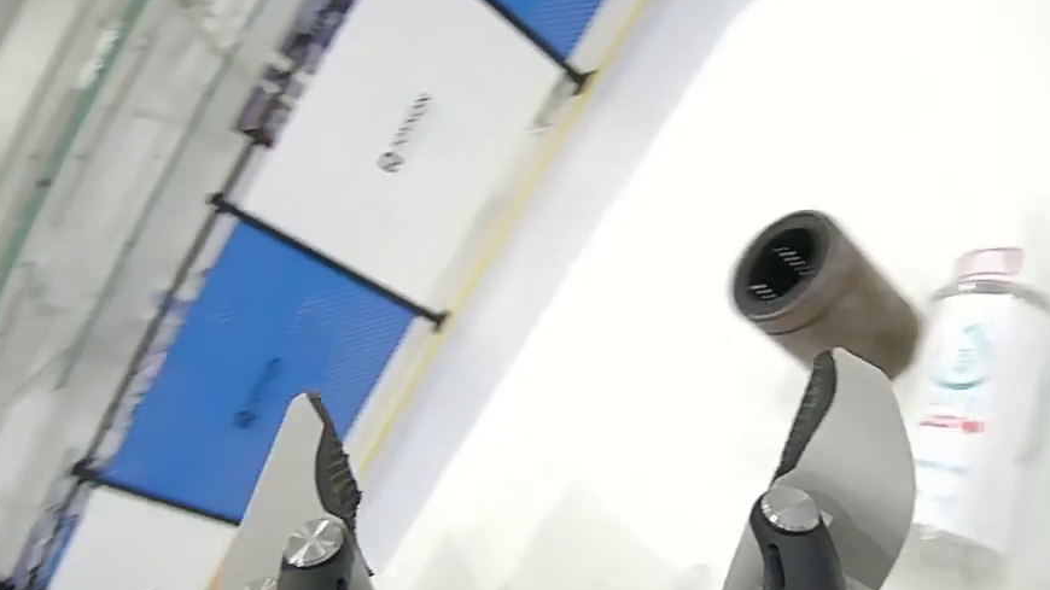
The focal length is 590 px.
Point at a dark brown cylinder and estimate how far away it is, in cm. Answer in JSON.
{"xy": [823, 298], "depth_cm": 21.8}
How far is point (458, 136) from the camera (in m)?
2.774
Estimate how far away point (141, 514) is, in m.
2.765
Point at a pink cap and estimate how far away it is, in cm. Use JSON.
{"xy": [991, 263], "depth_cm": 19.7}
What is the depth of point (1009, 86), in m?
0.260
